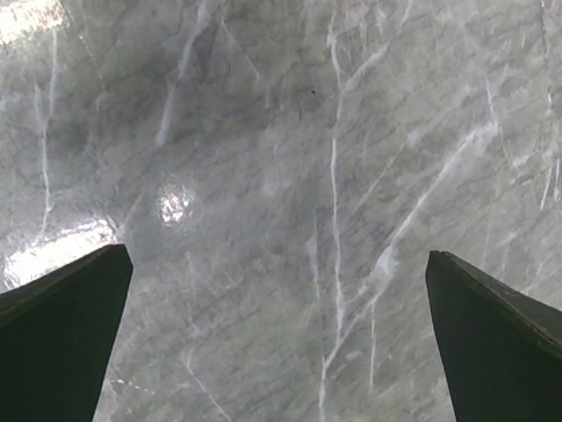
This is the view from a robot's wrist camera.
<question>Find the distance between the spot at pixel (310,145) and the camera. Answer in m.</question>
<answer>0.239 metres.</answer>
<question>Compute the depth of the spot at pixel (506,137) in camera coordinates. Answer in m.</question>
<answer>0.270 metres.</answer>
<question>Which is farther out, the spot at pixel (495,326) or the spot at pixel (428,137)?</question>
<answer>The spot at pixel (428,137).</answer>
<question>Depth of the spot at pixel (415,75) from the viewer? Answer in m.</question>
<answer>0.242 metres.</answer>
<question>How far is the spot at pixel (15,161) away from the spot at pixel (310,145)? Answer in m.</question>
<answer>0.122 metres.</answer>
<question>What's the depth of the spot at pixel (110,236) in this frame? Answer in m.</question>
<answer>0.226 metres.</answer>
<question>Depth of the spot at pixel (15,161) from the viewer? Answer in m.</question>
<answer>0.205 metres.</answer>
